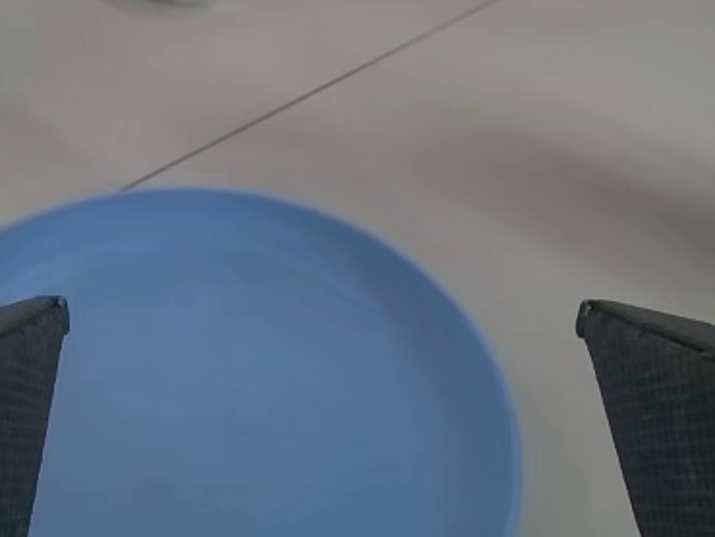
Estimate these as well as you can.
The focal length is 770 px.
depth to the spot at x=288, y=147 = 356 mm
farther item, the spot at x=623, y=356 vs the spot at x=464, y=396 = the spot at x=464, y=396
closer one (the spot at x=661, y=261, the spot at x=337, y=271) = the spot at x=337, y=271
